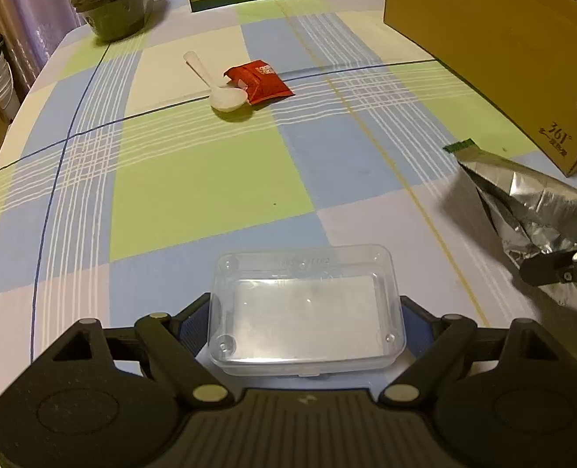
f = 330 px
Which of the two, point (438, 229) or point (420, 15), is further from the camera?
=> point (420, 15)
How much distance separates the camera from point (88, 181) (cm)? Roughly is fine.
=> 25 cm
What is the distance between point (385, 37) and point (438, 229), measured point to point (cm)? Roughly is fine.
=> 30 cm
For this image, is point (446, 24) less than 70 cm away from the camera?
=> yes
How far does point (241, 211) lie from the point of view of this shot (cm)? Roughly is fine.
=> 22 cm
